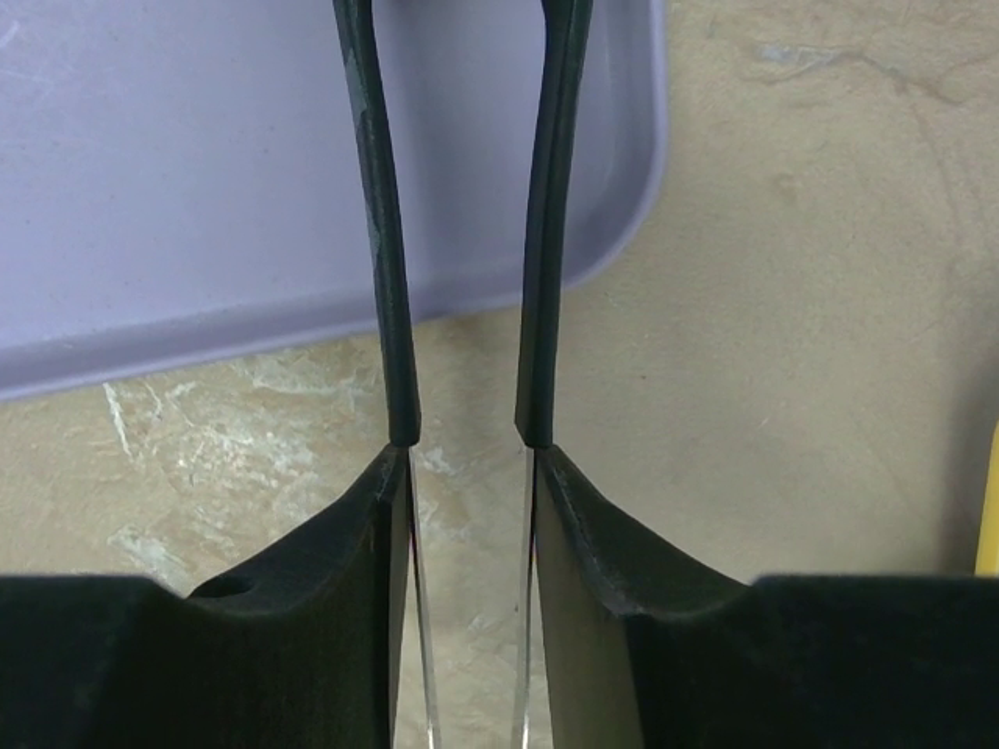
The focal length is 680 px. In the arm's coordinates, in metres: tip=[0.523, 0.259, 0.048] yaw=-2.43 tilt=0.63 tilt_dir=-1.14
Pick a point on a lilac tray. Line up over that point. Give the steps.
Lilac tray: at (85, 194)
Where the gripper would land: (452, 412)
Offset right in the image ≈ -0.079 m
Offset up in the image ≈ 0.056 m
Image right, in the arm's axes = (cos(yaw), sin(yaw)) = (cos(-2.43), sin(-2.43)) = (-0.757, -0.653)
Image up, in the arm's axes = (-sin(yaw), cos(yaw)) = (0.653, -0.757)
Move = offset right × image right + offset up × image up = -0.079 × (-0.757, -0.653) + 0.056 × (0.653, -0.757) = (0.096, 0.009) m
Goal = tip + move = (0.523, 0.259) + (0.096, 0.009) = (0.619, 0.268) m
Distance to move = √(0.096² + 0.009²) = 0.096 m
Lined up to begin with (within 0.02 m)? 0.096 ≥ 0.02, so no
